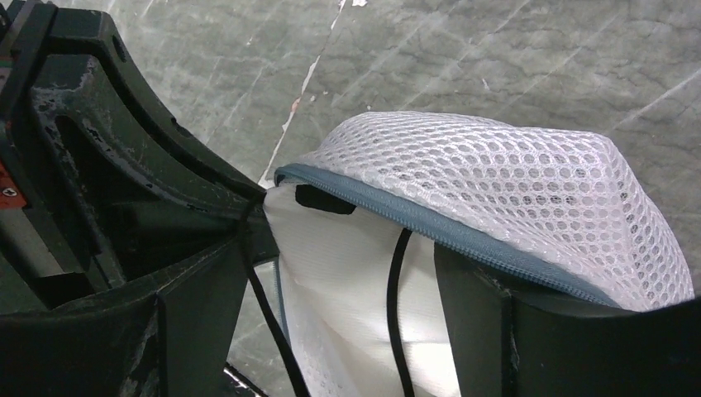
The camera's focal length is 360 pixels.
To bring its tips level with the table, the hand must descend 0.064 metres.
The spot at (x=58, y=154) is 0.146 metres above the table.
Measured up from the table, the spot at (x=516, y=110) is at 0.000 metres.
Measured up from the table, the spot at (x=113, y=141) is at 0.138 metres.
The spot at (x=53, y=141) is 0.147 metres above the table.
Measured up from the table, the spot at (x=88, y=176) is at 0.137 metres.
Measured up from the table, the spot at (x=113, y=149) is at 0.137 metres.
